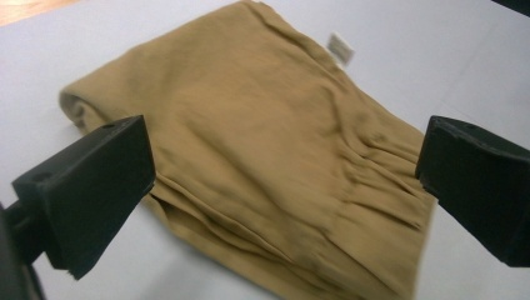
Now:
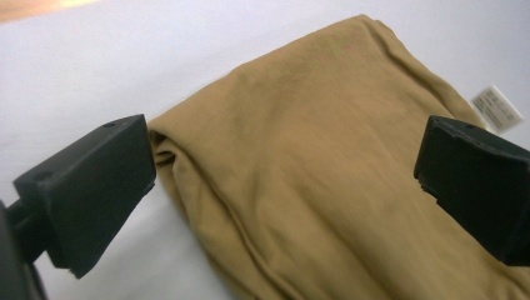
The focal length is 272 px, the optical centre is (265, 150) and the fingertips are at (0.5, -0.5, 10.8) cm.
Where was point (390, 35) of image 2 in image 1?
[267, 10]
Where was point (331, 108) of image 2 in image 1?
[219, 69]
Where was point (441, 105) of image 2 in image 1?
[305, 53]
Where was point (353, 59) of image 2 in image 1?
[237, 32]
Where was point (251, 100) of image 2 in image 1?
[148, 69]
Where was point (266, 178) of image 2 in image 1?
[162, 120]
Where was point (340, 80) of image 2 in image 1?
[227, 49]
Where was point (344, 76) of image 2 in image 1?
[230, 45]
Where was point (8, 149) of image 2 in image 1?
out of view
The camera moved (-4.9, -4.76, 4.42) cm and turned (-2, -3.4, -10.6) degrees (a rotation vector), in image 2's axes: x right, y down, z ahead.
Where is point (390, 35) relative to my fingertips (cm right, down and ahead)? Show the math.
Same point in image 1: (267, 10)
Lens distortion: small
Corrected for the turn = (267, 10) rotated by (2, 3.4, 10.6) degrees = (311, 1)
Disparity in x = 311 - 390 = -79 px
Pixels from centre = 311 - 265 = 46 px
Depth = (focal length × move right - pixels from centre × move ahead) / disparity = (272 × (-4.9) - 46 × 4.42) / (-79) = (-1332.8 - 203.32) / (-79) = -1536.12 / (-79) = 19.4 cm
Right of the camera = (x - centre x) × depth / focal length = (390 - 265) × 19.4 / 272 = 8.9 cm
Down from the camera = (y - centre y) × depth / focal length = (35 - 150) × 19.4 / 272 = -8.2 cm
From the fingertips = (right, down, depth) - fingertips = (8.9, -8.2, 19.4) - (0.5, -0.5, 10.8) = (8.4, -7.7, 8.6) cm
Would closing now pinch that exact spot? no
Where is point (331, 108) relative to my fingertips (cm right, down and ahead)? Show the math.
Same point in image 1: (219, 69)
Lens distortion: small
Corrected for the turn = (219, 69) rotated by (2, 3.4, 10.6) degrees = (252, 54)
Disparity in x = 252 - 331 = -79 px
Pixels from centre = 252 - 265 = -13 px
Depth = (focal length × move right - pixels from centre × move ahead) / disparity = (272 × (-4.9) - (-13) × 4.42) / (-79) = (-1332.8 - (-57.46)) / (-79) = -1275.34 / (-79) = 16.1 cm
Right of the camera = (x - centre x) × depth / focal length = (331 - 265) × 16.1 / 272 = 3.9 cm
Down from the camera = (y - centre y) × depth / focal length = (108 - 150) × 16.1 / 272 = -2.5 cm
From the fingertips = (right, down, depth) - fingertips = (3.9, -2.5, 16.1) - (0.5, -0.5, 10.8) = (3.4, -2.0, 5.3) cm
Would closing now pinch that exact spot? no
